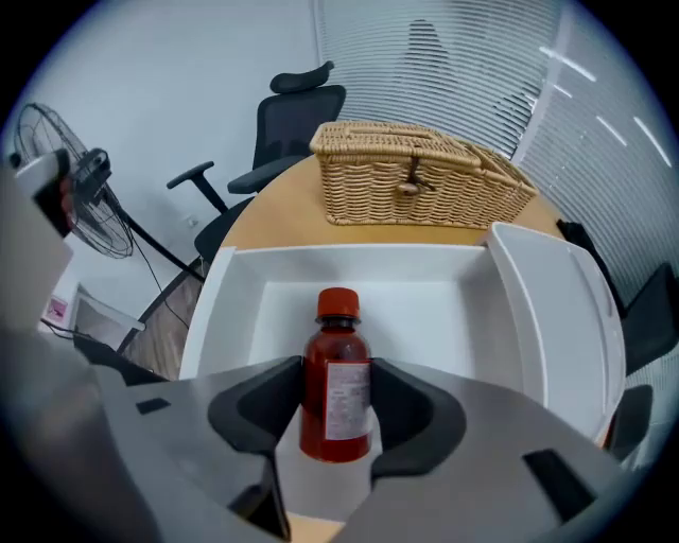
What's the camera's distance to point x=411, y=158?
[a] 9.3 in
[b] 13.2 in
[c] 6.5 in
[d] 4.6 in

[d]

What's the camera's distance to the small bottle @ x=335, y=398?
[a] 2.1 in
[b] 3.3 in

[b]

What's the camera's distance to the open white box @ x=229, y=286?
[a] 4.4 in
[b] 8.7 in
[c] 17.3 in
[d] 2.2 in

[a]

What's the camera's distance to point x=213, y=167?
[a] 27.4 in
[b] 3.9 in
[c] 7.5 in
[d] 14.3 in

[a]

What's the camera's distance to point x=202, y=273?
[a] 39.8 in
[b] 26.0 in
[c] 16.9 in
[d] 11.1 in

[a]

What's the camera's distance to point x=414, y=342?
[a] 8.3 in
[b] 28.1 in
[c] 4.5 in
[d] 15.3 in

[c]

